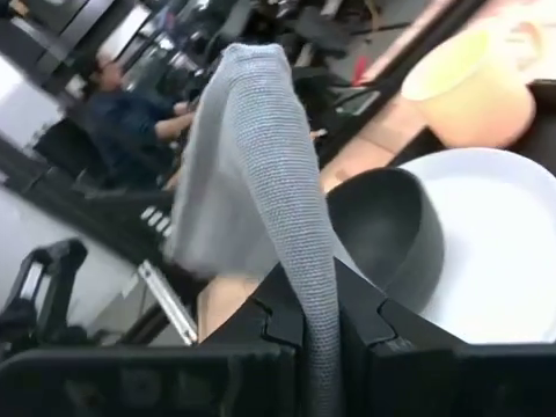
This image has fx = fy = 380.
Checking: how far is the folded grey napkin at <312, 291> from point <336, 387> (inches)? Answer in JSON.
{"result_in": 0.8}
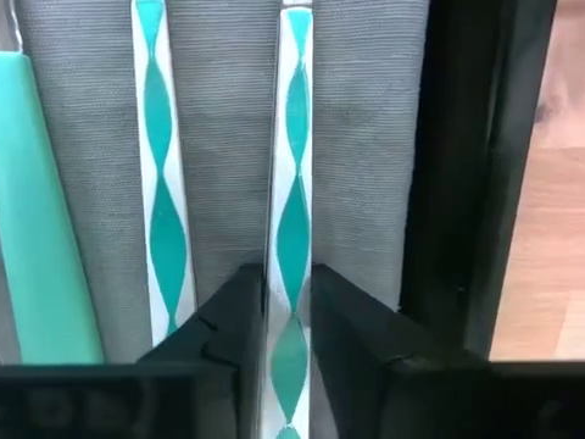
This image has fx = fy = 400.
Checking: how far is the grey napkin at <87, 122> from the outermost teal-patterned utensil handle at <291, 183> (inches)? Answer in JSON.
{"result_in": 2.1}
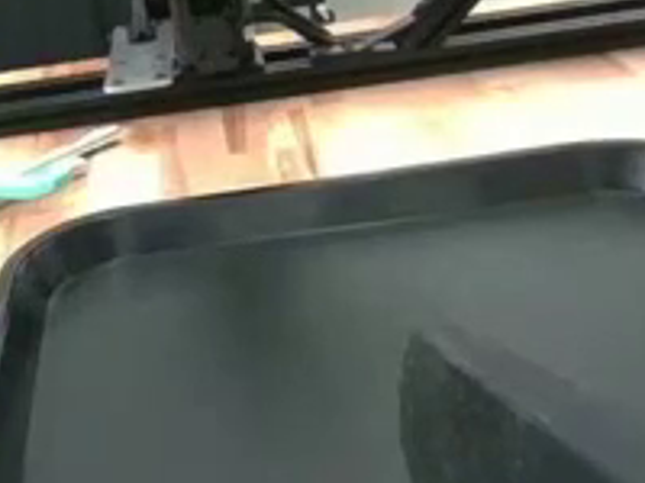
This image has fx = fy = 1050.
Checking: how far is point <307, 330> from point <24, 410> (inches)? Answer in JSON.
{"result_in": 5.0}
